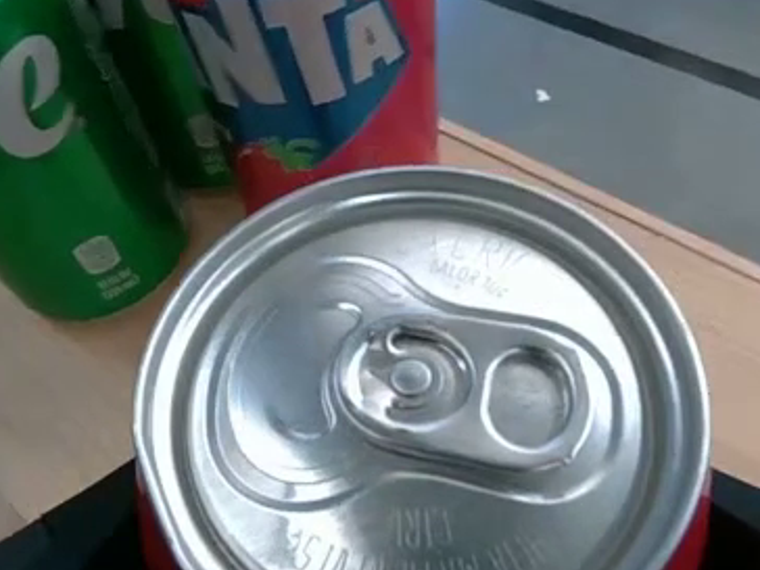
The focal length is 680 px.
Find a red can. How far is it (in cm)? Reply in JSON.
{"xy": [422, 441], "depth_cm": 6.7}
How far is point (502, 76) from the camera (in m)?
1.601
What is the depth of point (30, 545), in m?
0.067
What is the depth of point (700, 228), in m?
1.295
